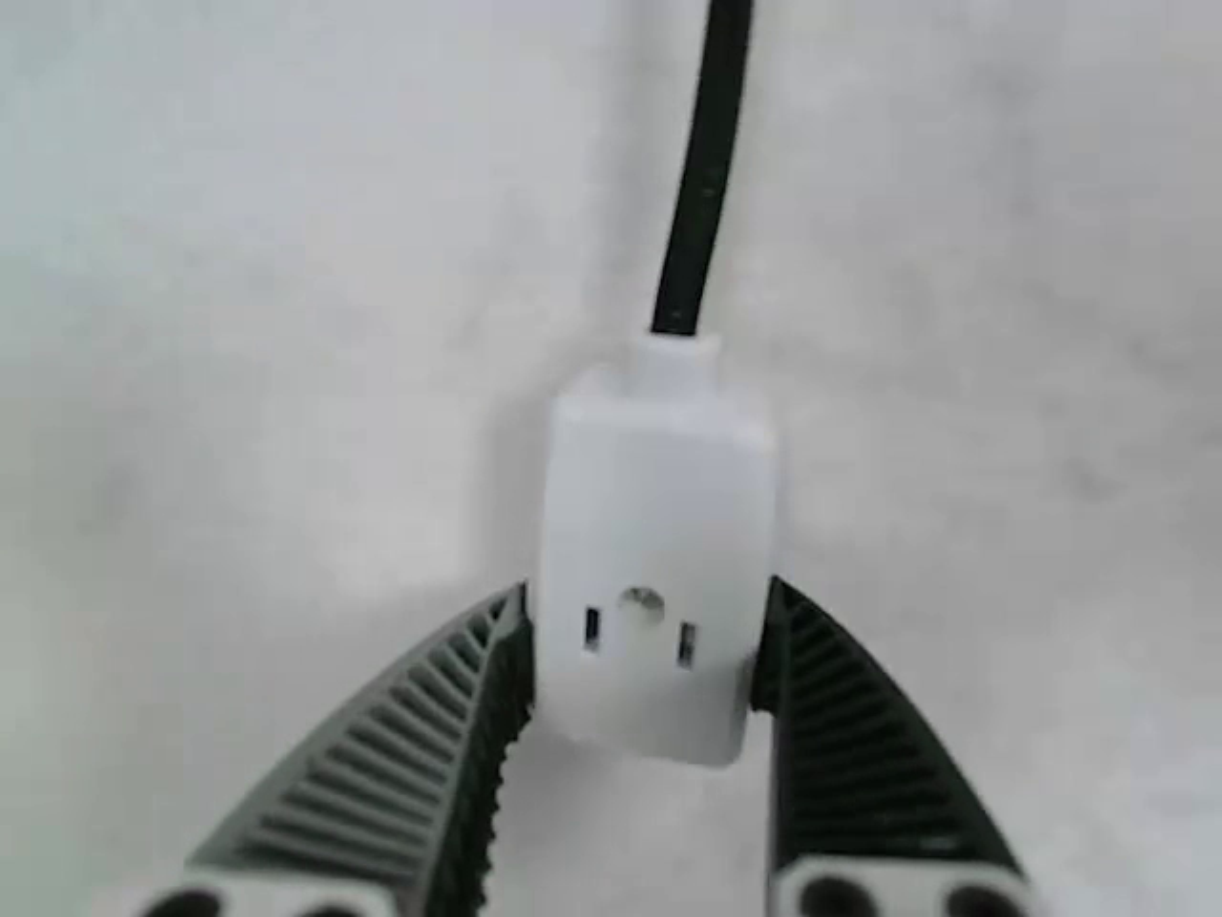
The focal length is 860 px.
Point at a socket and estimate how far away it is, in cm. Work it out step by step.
Position in the image: (646, 556)
Edge pixels: (631, 754), (681, 337)
Apparent size = sqrt((681 - 631)^2 + (754 - 337)^2) = 420 px
Actual size: about 5.6 cm
Depth = focal length * actual size / apparent size = 860 * 5.6 / 420 = 11.5 cm
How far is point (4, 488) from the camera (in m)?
0.122
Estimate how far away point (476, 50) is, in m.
0.101
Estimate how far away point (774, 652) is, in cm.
11.2
